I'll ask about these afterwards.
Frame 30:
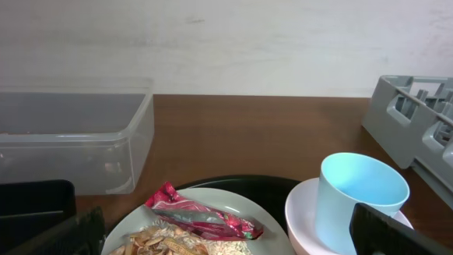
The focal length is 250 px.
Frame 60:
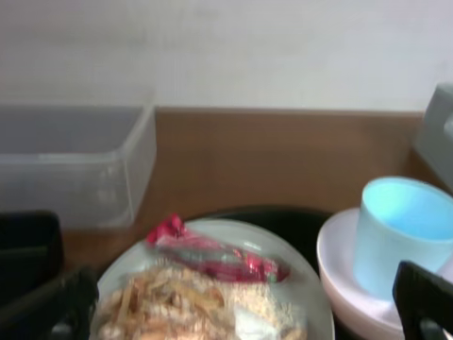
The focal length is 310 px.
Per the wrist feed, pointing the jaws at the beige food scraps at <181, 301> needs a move down.
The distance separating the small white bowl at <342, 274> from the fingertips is 20.3cm.
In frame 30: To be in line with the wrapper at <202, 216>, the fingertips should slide 2.9cm left.
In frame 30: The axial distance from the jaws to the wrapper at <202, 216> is 13.0cm.
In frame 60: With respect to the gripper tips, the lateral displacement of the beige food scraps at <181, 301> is 4.8cm left.
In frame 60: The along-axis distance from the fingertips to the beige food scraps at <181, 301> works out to 8.9cm.
